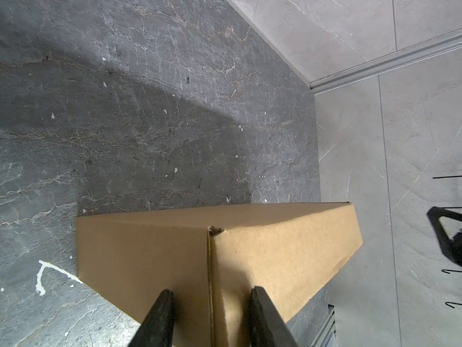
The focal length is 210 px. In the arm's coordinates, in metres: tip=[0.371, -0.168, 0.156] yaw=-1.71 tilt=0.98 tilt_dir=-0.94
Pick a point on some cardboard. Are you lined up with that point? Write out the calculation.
Cardboard: pixel (207, 252)
Where the gripper would land if lowered vertically: (212, 303)
Error right in the picture ≈ -0.016 m
Error up in the picture ≈ 0.024 m
Picture right, in the arm's axes = (cos(yaw), sin(yaw)) = (cos(-1.71), sin(-1.71)) = (-0.139, -0.990)
Picture up, in the arm's axes = (-sin(yaw), cos(yaw)) = (0.990, -0.139)
Move = error right × picture right + error up × picture up = -0.016 × (-0.139, -0.990) + 0.024 × (0.990, -0.139) = (0.026, 0.013) m
New position = tip + move = (0.371, -0.168) + (0.026, 0.013) = (0.397, -0.155) m
Length of the move = √(0.026² + 0.013²) = 0.029 m
Lined up (within 0.02 m)? 0.029 ≥ 0.02, so no
